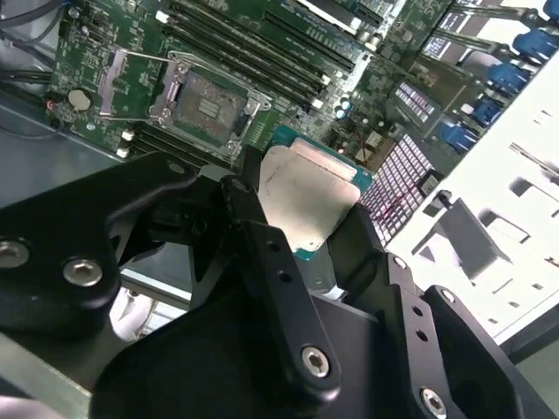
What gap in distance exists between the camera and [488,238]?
0.293 meters

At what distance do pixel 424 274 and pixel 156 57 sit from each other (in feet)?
1.321

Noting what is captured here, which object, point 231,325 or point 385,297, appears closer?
point 231,325

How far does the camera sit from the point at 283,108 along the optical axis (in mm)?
336

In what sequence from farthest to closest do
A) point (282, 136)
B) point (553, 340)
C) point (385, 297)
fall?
point (553, 340) → point (282, 136) → point (385, 297)

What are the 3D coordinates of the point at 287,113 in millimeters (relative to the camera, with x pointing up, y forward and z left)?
(93, 339, -8)

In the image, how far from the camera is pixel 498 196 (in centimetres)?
39.3

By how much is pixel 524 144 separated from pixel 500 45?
7.76 inches

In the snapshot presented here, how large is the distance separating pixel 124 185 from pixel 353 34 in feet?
0.693

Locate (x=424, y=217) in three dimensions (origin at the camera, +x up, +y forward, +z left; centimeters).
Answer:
(-0.5, 21.9, -9.0)

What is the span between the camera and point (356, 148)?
0.352 m

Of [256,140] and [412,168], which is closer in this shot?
[412,168]

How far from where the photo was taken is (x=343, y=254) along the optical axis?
0.475 ft

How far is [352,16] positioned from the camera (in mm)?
233

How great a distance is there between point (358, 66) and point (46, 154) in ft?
0.965

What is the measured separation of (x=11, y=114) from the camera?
13.13 inches

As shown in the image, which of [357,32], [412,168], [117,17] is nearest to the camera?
[357,32]

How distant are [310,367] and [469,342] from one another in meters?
0.062

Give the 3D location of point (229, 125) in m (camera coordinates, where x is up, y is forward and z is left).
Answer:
(0.082, 0.344, 0.049)

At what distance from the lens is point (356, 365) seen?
77 millimetres

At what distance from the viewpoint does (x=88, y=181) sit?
83 mm

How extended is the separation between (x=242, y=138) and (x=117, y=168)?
0.264 meters

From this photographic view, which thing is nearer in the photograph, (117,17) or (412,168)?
(412,168)
